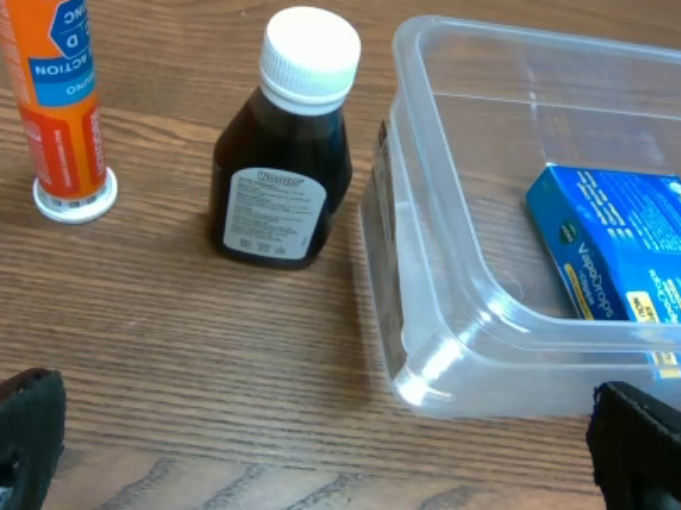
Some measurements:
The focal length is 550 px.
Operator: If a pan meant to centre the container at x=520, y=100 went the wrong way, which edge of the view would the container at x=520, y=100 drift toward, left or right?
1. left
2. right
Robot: 2
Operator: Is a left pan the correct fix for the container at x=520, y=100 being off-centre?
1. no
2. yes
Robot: 1
